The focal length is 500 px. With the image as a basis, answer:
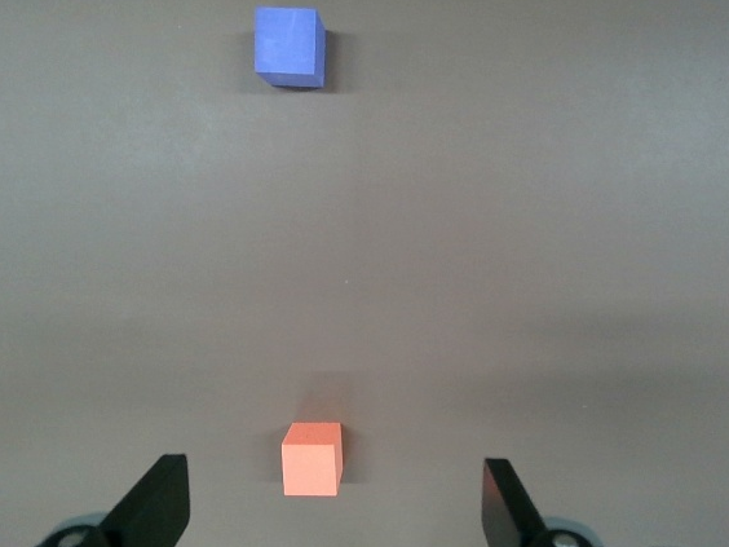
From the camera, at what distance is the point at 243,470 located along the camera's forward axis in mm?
627

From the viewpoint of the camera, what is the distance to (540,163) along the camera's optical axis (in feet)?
1.803

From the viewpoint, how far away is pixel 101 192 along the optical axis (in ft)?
1.922

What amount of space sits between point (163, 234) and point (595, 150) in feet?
1.633

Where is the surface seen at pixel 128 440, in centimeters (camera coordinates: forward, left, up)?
(63.1, 29.9, -21.2)

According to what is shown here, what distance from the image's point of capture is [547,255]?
564 mm

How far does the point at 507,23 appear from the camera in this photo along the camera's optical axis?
53.1 centimetres

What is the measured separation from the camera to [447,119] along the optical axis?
0.549 m

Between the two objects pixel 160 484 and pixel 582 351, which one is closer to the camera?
pixel 160 484

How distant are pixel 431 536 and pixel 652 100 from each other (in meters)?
0.574

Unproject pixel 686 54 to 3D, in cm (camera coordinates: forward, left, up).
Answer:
(52.4, -34.1, 23.1)

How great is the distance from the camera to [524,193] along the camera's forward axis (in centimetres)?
55.5

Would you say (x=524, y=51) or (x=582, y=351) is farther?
(x=582, y=351)

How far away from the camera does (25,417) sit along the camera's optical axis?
2.083 ft

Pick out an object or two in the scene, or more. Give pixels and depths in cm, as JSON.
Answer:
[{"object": "orange block", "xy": [312, 457], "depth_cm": 55.5}, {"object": "purple block", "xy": [290, 44], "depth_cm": 48.9}]

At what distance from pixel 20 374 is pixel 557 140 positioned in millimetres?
704

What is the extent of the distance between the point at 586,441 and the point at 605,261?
0.219m
